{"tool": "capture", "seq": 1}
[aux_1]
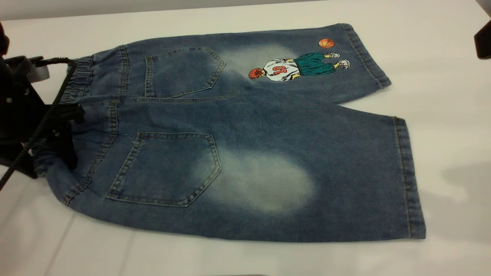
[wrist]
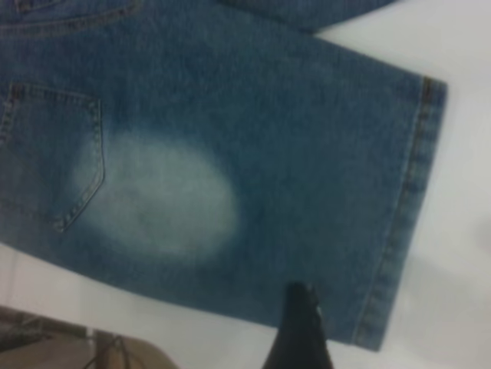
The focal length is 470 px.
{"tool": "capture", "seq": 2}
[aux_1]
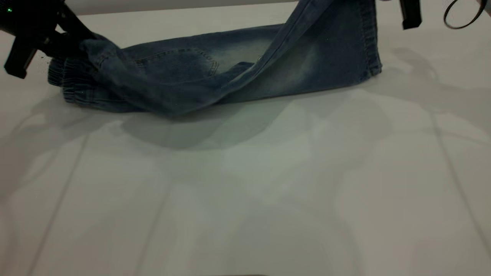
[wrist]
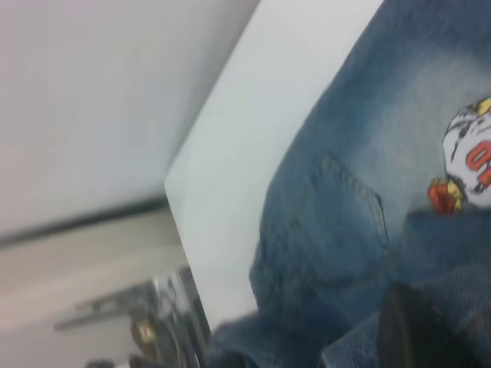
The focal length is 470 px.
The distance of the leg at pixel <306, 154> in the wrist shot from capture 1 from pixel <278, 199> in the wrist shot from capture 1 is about four centimetres.
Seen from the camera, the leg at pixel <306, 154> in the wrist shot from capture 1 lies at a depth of thirty-four centimetres.
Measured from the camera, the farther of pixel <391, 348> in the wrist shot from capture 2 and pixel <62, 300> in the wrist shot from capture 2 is pixel <62, 300> in the wrist shot from capture 2.
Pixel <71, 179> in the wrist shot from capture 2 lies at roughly seventy-five centimetres from the camera.
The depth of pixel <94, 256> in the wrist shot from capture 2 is ninety-five centimetres.
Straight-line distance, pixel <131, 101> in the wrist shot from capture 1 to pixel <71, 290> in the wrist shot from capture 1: eighteen centimetres.
